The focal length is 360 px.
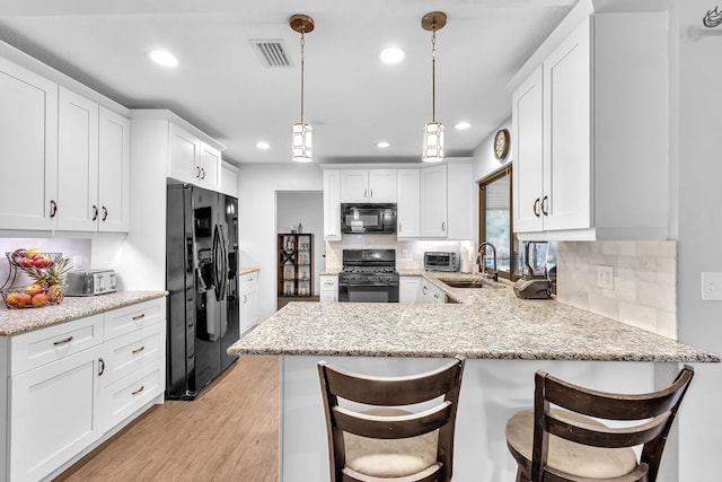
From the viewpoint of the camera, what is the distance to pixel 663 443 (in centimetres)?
102

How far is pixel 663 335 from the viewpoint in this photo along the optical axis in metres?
1.47

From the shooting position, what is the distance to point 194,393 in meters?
3.03

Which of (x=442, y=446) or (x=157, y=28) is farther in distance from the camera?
(x=157, y=28)

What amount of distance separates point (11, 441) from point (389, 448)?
1837 mm

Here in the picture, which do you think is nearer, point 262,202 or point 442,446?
point 442,446

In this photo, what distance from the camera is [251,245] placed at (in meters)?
5.35

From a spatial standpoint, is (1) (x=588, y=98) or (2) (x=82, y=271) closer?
(1) (x=588, y=98)

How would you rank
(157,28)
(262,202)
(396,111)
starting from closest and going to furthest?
(157,28) → (396,111) → (262,202)

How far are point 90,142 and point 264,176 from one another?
286 cm

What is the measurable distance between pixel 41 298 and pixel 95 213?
2.24 feet

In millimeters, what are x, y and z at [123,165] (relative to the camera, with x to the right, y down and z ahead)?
(-1867, -594, 2869)

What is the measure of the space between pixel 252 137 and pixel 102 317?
7.72 feet

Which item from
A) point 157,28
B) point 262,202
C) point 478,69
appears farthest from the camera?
point 262,202

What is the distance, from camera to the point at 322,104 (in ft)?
9.71

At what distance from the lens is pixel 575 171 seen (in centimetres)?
151

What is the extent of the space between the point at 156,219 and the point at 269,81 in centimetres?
143

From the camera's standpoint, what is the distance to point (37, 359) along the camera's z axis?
1828mm

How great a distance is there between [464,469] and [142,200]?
9.50ft

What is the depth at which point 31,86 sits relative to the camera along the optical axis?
2.10m

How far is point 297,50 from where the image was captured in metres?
2.11

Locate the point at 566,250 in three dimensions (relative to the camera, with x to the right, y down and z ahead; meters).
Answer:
(1.24, 0.05, 2.20)

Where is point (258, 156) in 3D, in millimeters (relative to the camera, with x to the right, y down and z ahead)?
(-1357, -1125, 4852)
